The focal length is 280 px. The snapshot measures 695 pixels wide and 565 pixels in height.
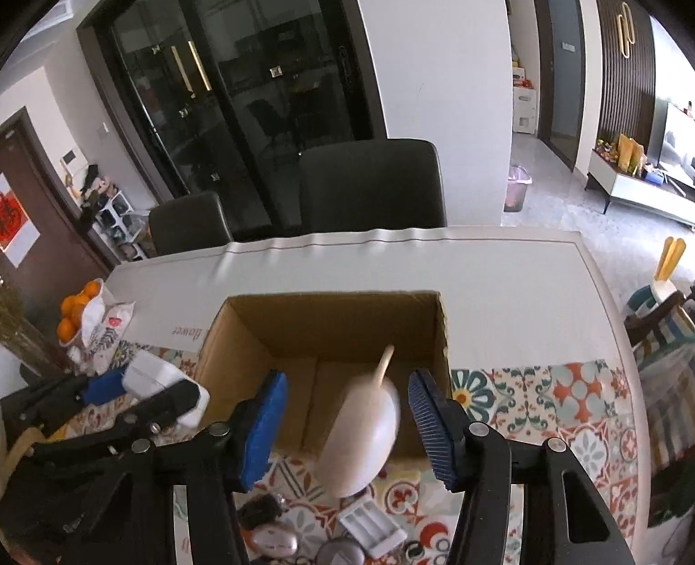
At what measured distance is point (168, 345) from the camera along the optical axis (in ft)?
1.588

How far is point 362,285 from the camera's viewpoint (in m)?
0.476

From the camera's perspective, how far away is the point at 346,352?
34.6 cm

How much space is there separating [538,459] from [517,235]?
528mm

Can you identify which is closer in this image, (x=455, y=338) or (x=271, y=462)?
(x=271, y=462)

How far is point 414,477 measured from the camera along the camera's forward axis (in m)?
0.261

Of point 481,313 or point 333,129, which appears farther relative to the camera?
point 333,129

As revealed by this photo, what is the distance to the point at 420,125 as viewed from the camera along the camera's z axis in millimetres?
1104

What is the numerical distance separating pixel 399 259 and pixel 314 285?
0.526 feet

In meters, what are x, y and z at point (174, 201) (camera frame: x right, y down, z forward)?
(-0.529, -0.259, 0.717)

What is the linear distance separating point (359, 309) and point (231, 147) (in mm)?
1593

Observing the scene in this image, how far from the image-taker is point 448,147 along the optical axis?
1.159 meters

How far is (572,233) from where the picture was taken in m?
0.454

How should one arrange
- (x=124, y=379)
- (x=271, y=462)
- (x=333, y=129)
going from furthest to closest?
(x=333, y=129)
(x=271, y=462)
(x=124, y=379)

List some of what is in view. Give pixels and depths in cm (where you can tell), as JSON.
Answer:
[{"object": "pink round deer-antler gadget", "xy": [360, 437]}, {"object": "dining-room table", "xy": [501, 282], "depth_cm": 41.7}, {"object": "open cardboard box", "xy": [329, 318], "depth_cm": 29.2}, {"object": "patterned runner", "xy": [546, 400], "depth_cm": 27.6}, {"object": "white battery holder", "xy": [372, 527], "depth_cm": 22.3}]

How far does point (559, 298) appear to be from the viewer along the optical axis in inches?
14.50

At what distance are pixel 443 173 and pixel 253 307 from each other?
127.2 cm

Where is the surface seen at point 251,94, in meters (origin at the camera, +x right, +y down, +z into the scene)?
(-0.489, -0.984, 1.153)
